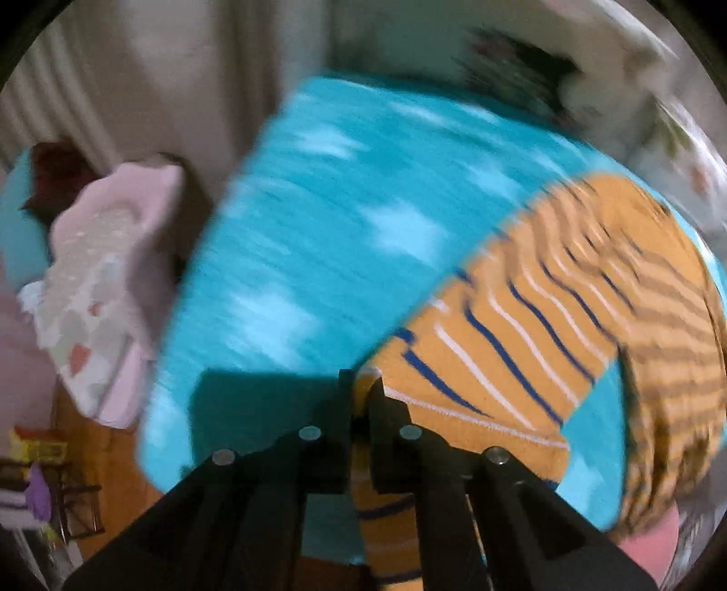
### the spot at pixel 481,80 further from lens than the spot at pixel 158,192
Return JSON.
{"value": false}

### The spot at pixel 290,402 further away than the spot at pixel 242,190? Return JSON.
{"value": false}

### Work out whether the spot at pixel 575,146 or the spot at pixel 536,429 is the more distant one. Return JSON.
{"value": "spot at pixel 575,146"}

### distance from the spot at pixel 536,429 to the spot at pixel 478,112 in inches? Return JSON.
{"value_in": 13.0}

### Estimate how far from the lens the spot at pixel 478,112 is. I need it in inches. Return JSON.
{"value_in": 10.0}

### What distance separates the spot at pixel 290,402 from the spot at pixel 481,80 in inches? Return JSON.
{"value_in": 15.6}

